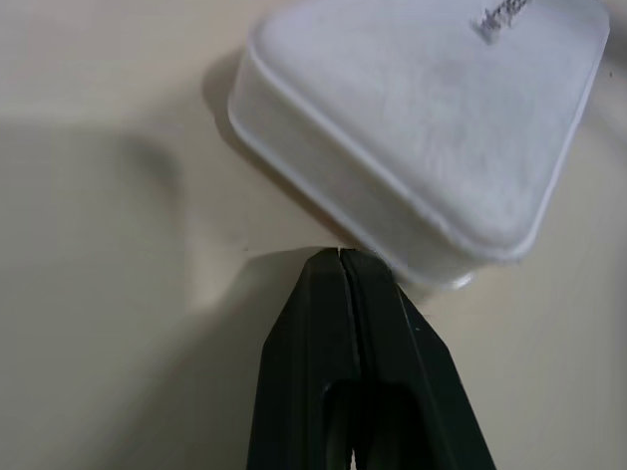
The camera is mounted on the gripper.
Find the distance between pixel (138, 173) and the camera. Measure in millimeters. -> 92 mm
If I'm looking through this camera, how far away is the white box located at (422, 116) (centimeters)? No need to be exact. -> 9 cm
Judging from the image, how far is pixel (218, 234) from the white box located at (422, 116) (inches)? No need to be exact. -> 2 in
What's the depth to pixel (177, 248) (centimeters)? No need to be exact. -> 9 cm
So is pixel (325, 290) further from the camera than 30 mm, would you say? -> yep
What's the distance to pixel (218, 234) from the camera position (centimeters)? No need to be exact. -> 9 cm
